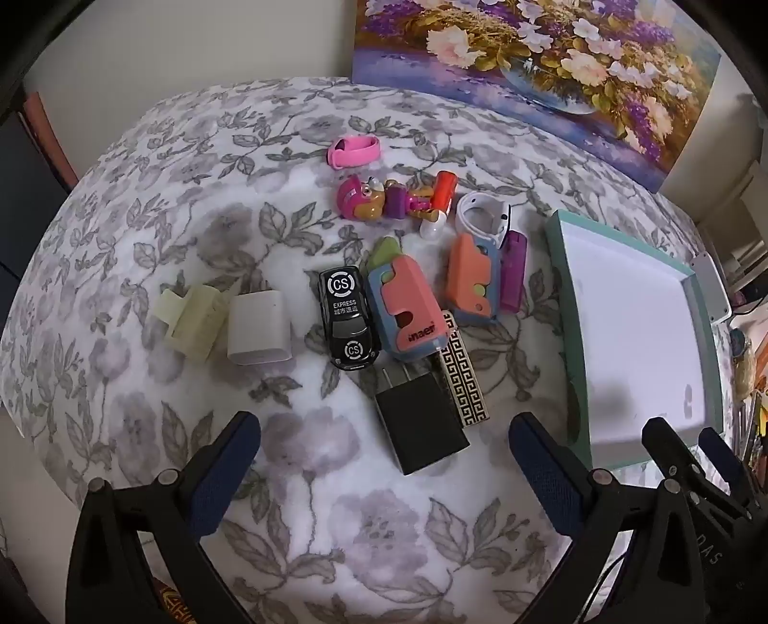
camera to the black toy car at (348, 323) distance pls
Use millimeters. 182
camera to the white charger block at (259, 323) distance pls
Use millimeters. 176
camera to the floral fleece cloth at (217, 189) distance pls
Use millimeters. 249
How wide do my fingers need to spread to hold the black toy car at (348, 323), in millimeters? 31
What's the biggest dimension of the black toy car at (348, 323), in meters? 0.067
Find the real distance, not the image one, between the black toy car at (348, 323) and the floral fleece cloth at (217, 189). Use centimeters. 22.1
